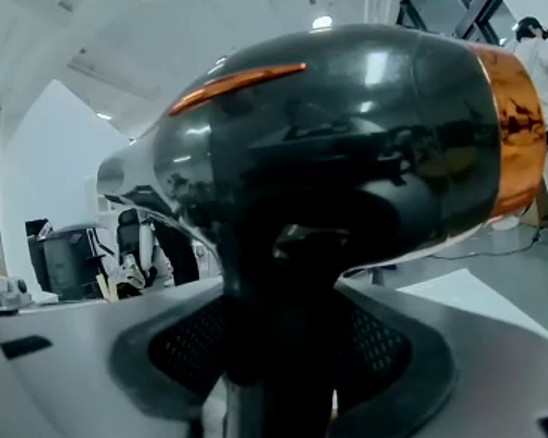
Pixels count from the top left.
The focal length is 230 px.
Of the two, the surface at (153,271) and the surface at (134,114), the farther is the surface at (134,114).
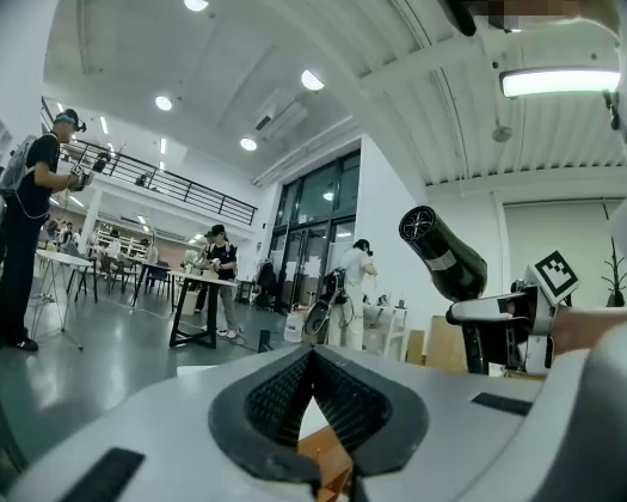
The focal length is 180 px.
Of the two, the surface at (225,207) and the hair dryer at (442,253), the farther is the surface at (225,207).
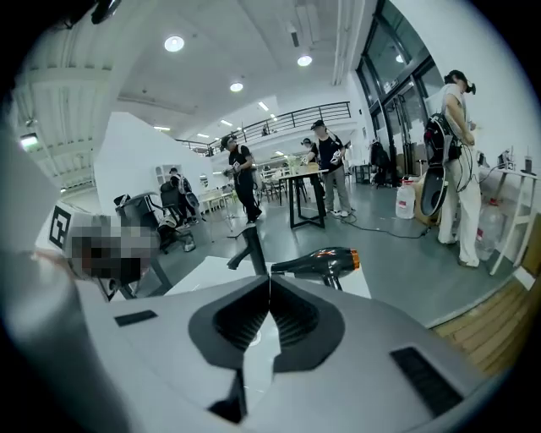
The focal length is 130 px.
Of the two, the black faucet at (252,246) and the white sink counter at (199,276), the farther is the white sink counter.
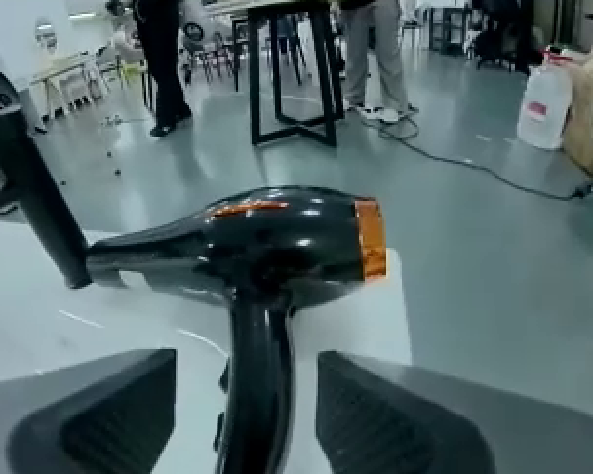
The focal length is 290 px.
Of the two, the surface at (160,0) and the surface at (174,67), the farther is the surface at (174,67).
